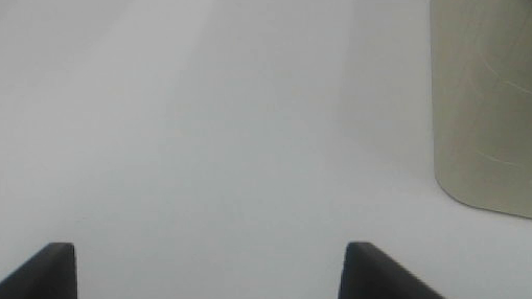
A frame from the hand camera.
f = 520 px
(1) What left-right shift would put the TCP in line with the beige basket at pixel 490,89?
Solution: 7.5 inches to the right.
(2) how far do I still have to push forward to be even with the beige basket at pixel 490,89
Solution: 9.1 inches.
